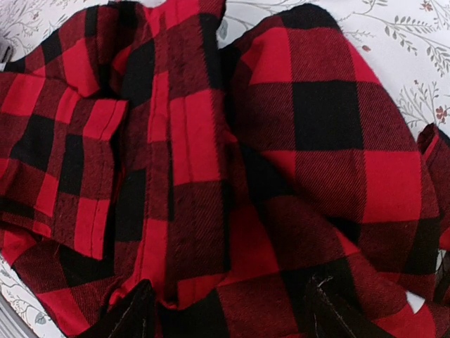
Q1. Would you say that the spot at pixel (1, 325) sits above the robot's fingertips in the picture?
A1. no

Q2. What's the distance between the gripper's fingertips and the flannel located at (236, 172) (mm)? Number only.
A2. 58

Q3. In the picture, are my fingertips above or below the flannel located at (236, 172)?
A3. below

